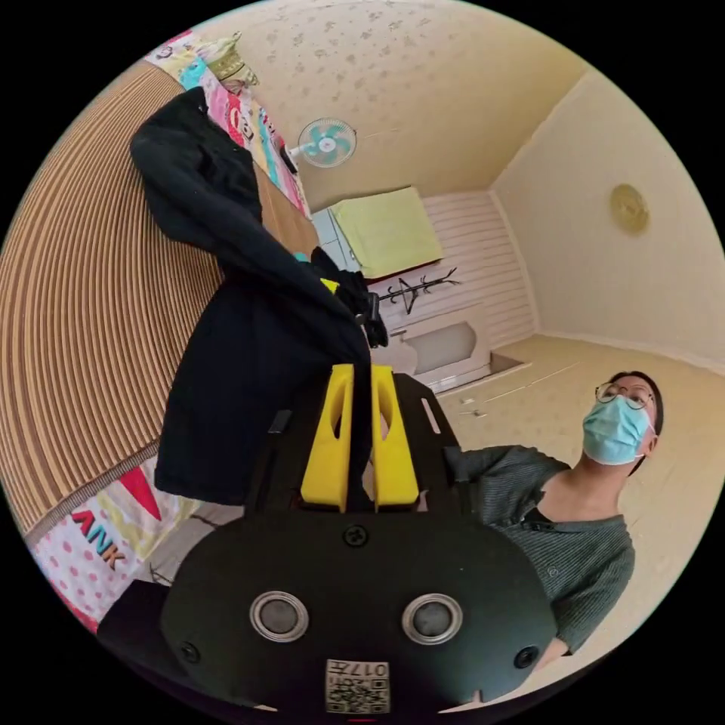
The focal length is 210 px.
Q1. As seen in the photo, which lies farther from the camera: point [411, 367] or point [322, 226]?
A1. Point [411, 367]

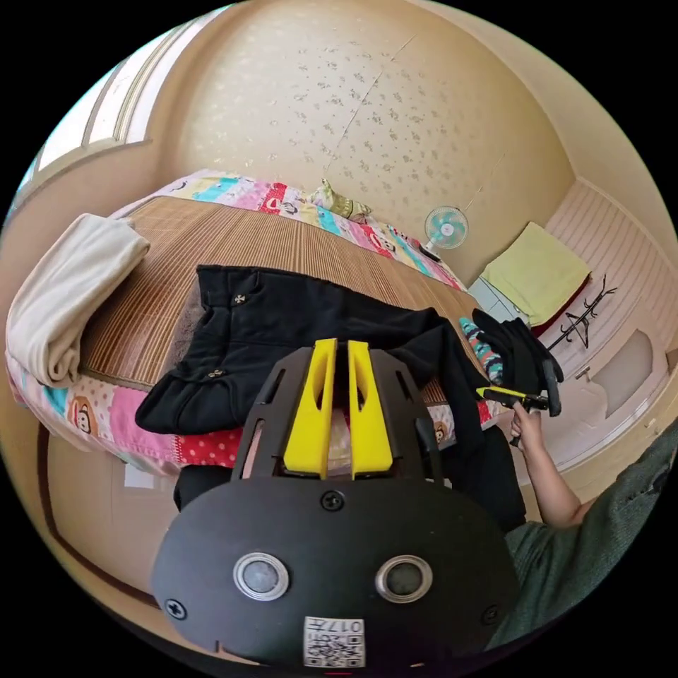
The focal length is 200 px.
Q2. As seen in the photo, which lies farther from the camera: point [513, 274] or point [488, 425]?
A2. Point [513, 274]

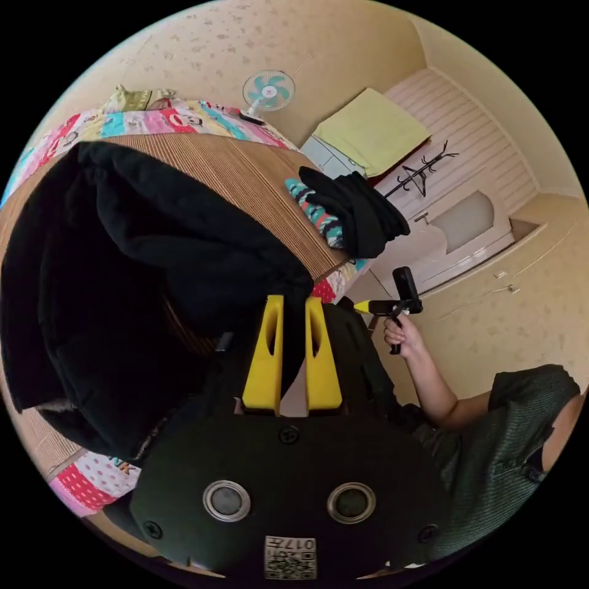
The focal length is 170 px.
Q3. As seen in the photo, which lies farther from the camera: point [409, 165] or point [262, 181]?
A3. Point [409, 165]

